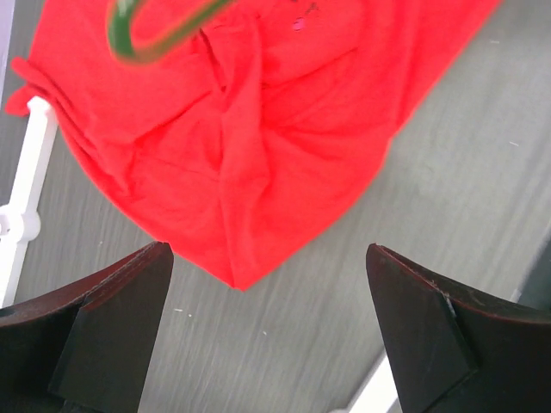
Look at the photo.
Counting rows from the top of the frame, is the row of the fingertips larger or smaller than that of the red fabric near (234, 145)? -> Larger.
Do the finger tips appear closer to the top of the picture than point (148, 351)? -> Yes.
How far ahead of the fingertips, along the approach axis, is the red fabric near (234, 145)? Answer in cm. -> Around 19.9 centimeters.
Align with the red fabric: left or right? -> Left.
